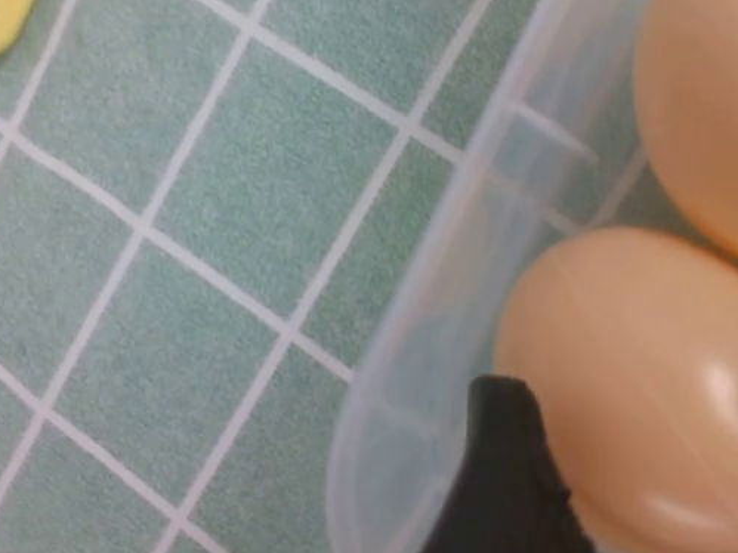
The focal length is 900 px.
For this image, determine the depth of the spot at pixel x=623, y=382.
[A] 4.5 inches [B] 7.9 inches

A

How much distance lies between the spot at pixel x=93, y=379 and the spot at pixel x=720, y=487, point to point?
[A] 10.1 inches [B] 5.1 inches

B

How far do you reckon the spot at pixel x=590, y=132 is from the spot at pixel x=621, y=513?
[A] 2.6 inches [B] 1.5 inches [C] 0.8 inches [D] 4.7 inches

A

camera to the spot at pixel x=590, y=132 longer than camera to the spot at pixel x=93, y=379?
[A] No [B] Yes

A

Checking: how far is the spot at pixel x=244, y=221 from the spot at pixel x=45, y=163?
[A] 1.9 inches [B] 9.0 inches [C] 19.4 inches [D] 4.1 inches

A

Tell me the distance from the viewpoint to the spot at pixel x=45, y=163.
[A] 30.0 inches [B] 59.5 inches [C] 15.1 inches [D] 7.6 inches

D

Give me the depth of the spot at pixel x=720, y=487.
[A] 4.3 inches [B] 3.0 inches

A

Along the viewing direction, how far away is the spot at pixel x=244, y=221?
[A] 11.7 inches [B] 2.5 inches [C] 4.2 inches [D] 7.0 inches

D

